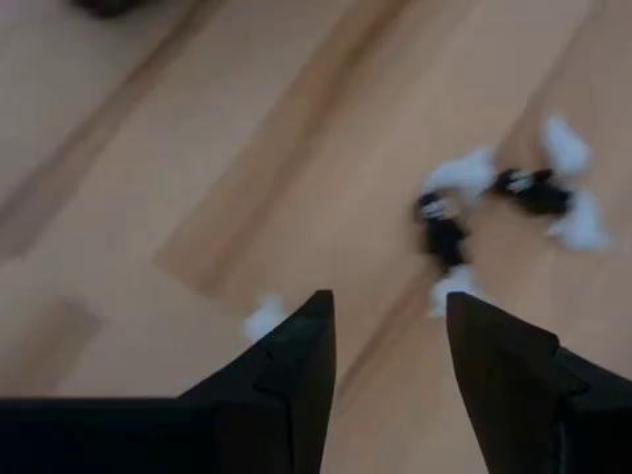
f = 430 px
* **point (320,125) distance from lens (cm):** 19
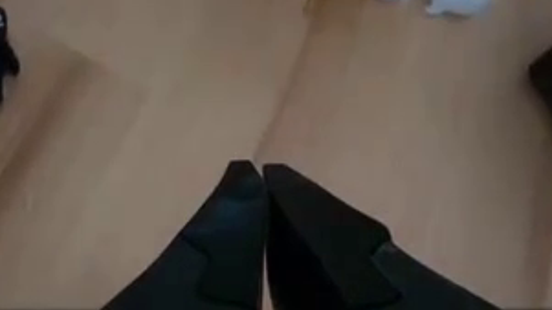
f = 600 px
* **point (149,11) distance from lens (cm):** 23
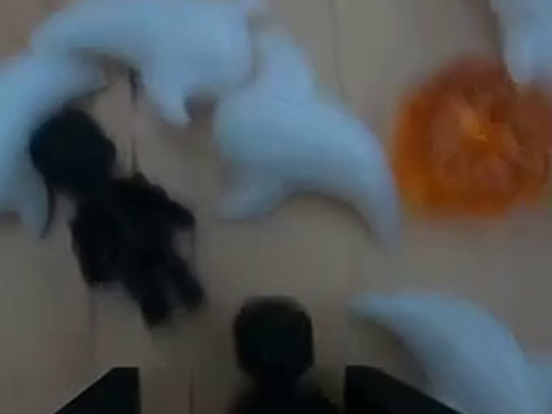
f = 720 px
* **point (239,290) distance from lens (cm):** 11
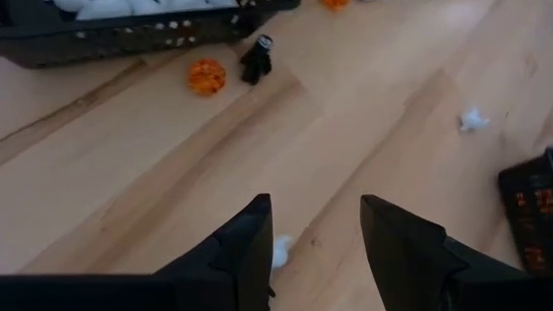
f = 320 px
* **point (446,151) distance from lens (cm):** 27
